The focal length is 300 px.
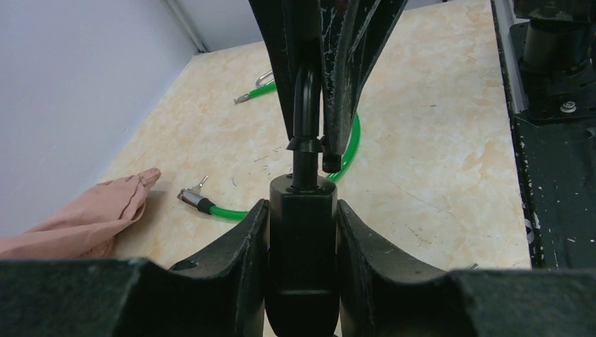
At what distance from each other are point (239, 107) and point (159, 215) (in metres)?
0.245

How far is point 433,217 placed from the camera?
0.320 meters

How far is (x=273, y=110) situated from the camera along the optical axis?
1.786ft

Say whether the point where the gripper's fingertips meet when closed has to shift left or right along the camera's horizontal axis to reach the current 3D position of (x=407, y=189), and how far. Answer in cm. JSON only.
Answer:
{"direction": "right", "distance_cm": 12.1}

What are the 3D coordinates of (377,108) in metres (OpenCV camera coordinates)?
(0.112, -0.090, 0.453)

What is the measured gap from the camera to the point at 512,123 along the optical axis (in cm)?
36.8

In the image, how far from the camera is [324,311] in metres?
0.095

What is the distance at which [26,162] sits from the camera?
52.0cm

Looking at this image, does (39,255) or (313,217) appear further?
(39,255)

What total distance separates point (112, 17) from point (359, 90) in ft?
2.490

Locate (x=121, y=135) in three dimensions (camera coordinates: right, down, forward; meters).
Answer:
(-0.408, -0.075, 0.679)

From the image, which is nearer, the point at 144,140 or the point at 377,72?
the point at 377,72

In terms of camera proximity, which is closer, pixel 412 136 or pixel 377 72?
pixel 412 136

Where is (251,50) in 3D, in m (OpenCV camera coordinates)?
(-0.122, -0.282, 0.726)

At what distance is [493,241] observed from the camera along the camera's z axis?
0.286 meters

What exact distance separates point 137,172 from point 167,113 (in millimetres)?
169

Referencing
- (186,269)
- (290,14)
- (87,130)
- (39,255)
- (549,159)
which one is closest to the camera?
(186,269)

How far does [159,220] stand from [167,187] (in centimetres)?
6.6

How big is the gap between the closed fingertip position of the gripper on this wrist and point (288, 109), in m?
0.057

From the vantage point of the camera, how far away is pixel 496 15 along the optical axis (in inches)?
19.18

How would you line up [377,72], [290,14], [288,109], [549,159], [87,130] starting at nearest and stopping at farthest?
[290,14] < [288,109] < [549,159] < [377,72] < [87,130]

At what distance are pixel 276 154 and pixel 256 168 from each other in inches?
1.48

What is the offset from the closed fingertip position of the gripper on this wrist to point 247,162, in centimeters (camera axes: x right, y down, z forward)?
(-8.7, -2.9, 33.2)

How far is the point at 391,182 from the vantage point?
36.6 centimetres

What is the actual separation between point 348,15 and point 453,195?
11.64 inches

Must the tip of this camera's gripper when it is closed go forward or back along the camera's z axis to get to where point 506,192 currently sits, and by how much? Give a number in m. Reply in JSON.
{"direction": "forward", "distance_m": 0.161}

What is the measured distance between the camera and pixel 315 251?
9.6 centimetres
